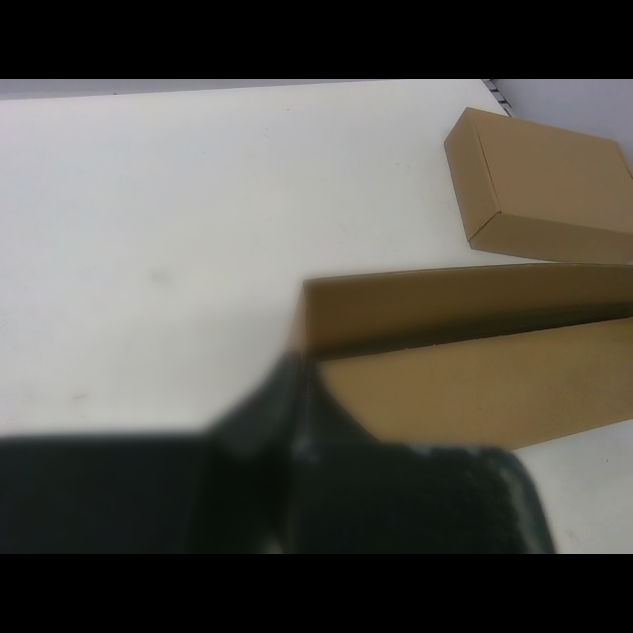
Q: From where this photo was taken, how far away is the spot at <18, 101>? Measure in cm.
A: 42.3cm
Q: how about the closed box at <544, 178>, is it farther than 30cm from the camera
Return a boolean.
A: true
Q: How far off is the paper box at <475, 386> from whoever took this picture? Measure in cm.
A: 19.6cm
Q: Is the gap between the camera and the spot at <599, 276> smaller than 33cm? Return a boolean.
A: true
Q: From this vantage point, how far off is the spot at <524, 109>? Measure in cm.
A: 70.6cm
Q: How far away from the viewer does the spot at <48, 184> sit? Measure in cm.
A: 39.2cm
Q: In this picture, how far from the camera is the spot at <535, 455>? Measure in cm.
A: 40.1cm
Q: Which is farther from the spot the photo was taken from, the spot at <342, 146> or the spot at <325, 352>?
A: the spot at <342, 146>
